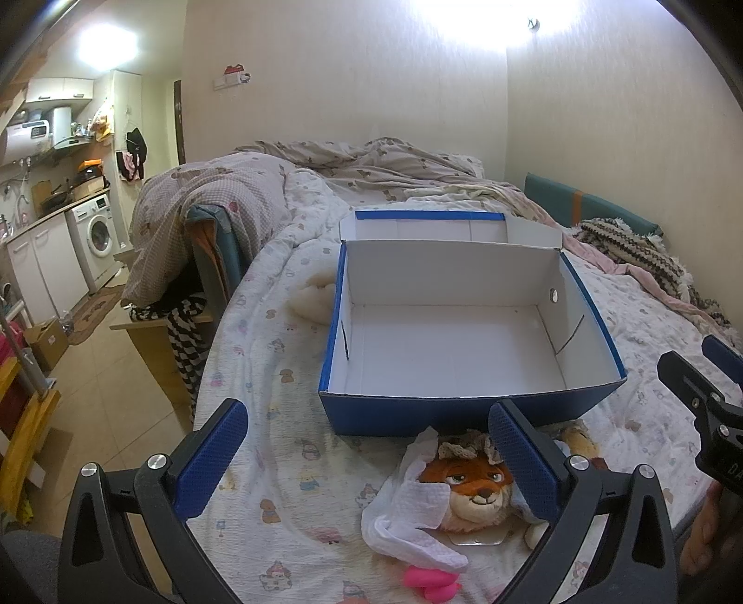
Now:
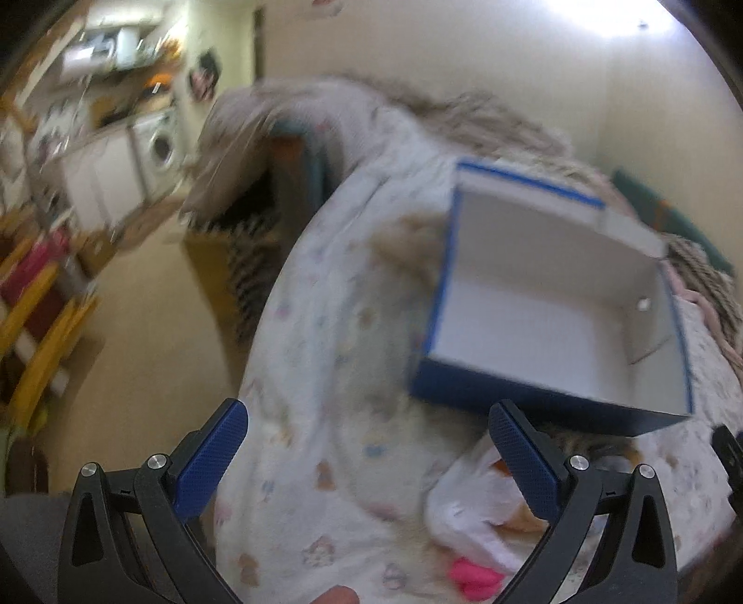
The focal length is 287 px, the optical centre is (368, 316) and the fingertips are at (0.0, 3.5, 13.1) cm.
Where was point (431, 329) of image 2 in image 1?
[323, 373]
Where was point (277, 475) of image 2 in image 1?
[227, 515]
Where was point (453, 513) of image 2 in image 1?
[384, 525]
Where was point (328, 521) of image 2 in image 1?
[278, 549]
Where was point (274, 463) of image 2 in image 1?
[223, 505]
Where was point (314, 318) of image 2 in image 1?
[243, 383]
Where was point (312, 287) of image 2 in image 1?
[239, 356]
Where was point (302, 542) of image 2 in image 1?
[258, 569]
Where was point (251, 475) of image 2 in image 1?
[208, 516]
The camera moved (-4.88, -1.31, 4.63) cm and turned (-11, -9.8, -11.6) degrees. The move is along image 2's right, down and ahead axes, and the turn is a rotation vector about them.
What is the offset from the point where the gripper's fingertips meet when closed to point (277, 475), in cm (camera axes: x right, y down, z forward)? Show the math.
Same point in image 1: (227, 515)
Lens distortion: too large to triangulate
Estimated depth ≈ 19.7 cm
Right of the camera ≈ -7.3 cm
Down from the camera ≈ 12.9 cm
Offset = (right, down, depth) − fingertips = (-7.3, 12.9, 19.7) − (0.0, 3.5, 13.1) = (-7.3, 9.4, 6.6) cm
Would the fingertips close on that exact spot? no
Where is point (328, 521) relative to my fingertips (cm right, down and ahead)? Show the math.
Same point in image 1: (278, 549)
Lens distortion: too large to triangulate
Estimated depth ≈ 18.6 cm
Right of the camera ≈ -3.2 cm
Down from the camera ≈ 16.5 cm
Offset = (right, down, depth) − fingertips = (-3.2, 16.5, 18.6) − (0.0, 3.5, 13.1) = (-3.2, 13.0, 5.5) cm
Would the fingertips close on that exact spot? no
